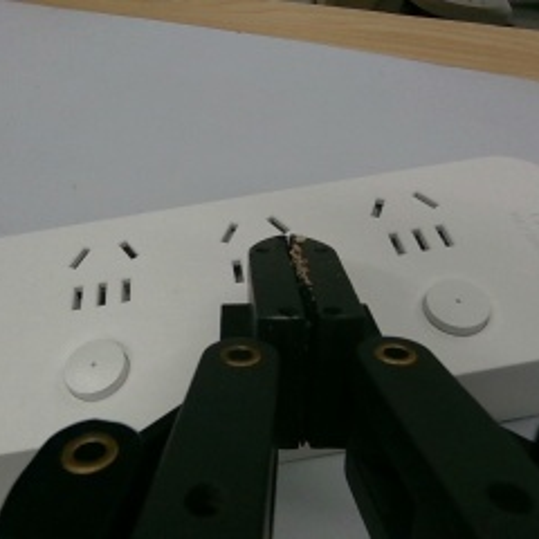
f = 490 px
width of one of the round buttons in scene (m) = 0.014
